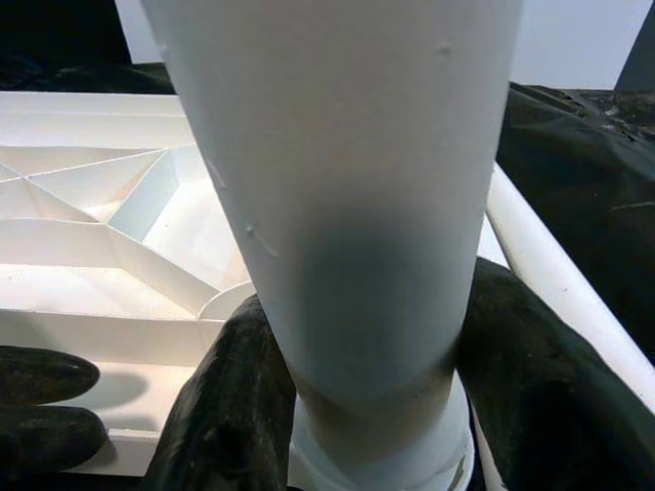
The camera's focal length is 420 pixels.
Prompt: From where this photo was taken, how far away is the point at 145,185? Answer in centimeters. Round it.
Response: 27 centimeters

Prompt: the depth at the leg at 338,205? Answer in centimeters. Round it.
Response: 5 centimeters

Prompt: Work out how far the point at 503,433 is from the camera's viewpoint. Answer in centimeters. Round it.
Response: 6 centimeters

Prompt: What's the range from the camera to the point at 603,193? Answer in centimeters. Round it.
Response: 35 centimeters

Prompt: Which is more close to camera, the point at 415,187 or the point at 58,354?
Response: the point at 415,187

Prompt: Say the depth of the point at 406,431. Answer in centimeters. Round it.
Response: 8 centimeters

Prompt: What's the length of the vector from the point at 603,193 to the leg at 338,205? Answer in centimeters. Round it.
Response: 39 centimeters

